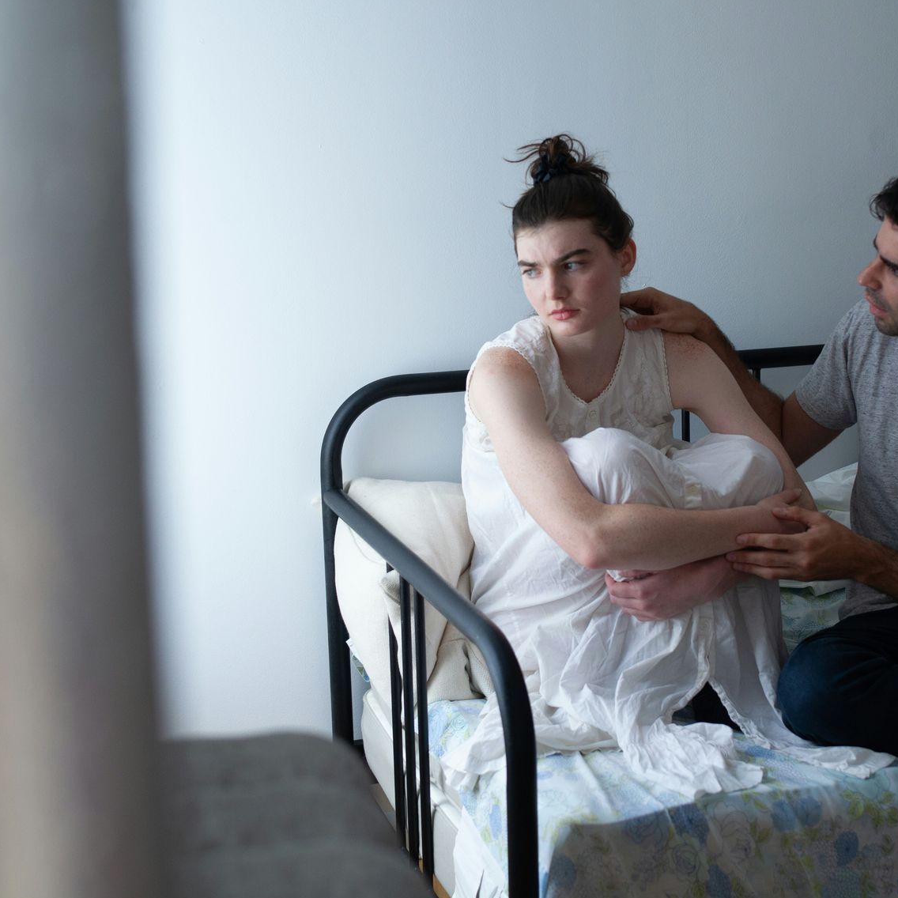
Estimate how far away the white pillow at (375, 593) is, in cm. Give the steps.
Edge pixels: (361, 477), (389, 707)
Actual span: about 36.4 cm
Apparent span = sqrt((389 - 361)^2 + (707 - 477)^2) = 232 px
Focal length: about 1140 px
Distance from the camera = focal length * actual span / apparent span = 1140 * 36.4 / 232 = 178.9 cm
